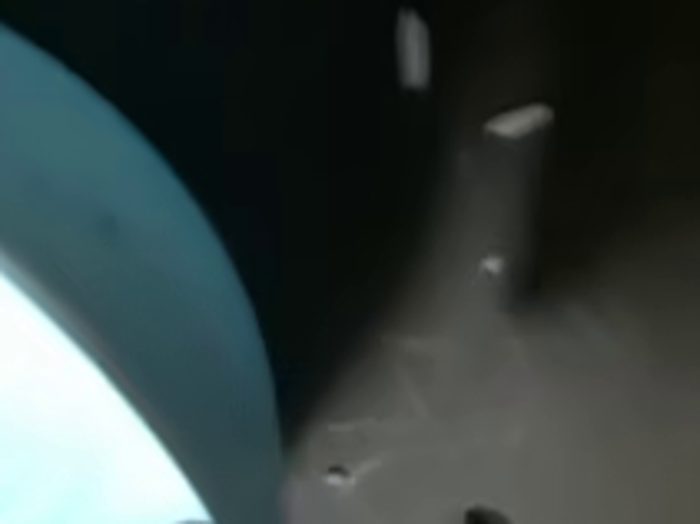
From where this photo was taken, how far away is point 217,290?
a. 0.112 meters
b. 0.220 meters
a
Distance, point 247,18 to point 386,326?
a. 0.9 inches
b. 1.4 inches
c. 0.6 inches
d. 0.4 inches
b
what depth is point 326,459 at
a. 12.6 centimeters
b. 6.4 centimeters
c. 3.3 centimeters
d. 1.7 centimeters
a
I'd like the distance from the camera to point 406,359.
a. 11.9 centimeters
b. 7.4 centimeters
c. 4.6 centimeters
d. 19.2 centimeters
a
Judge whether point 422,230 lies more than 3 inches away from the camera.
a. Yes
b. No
a
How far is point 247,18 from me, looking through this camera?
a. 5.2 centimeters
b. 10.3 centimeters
b
